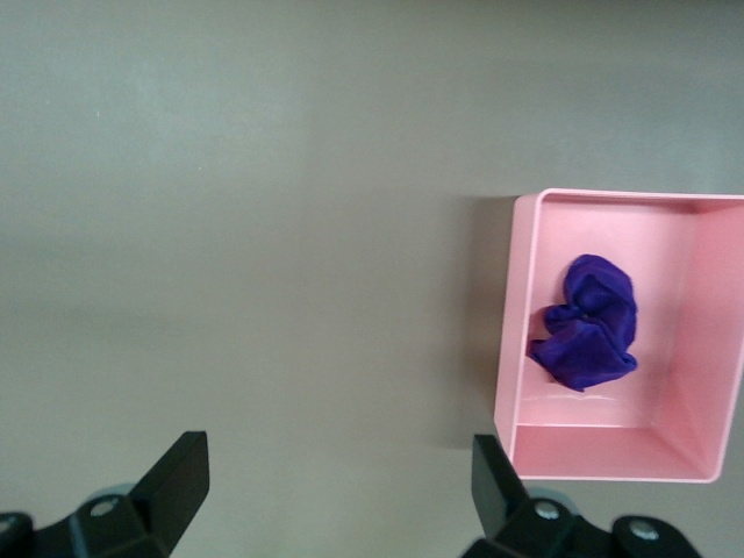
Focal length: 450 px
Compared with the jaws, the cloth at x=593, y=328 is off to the right.
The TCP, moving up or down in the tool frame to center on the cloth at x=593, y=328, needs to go 3.3 cm down.
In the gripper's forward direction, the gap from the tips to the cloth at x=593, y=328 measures 33.7 cm.
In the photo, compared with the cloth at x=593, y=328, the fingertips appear lower.
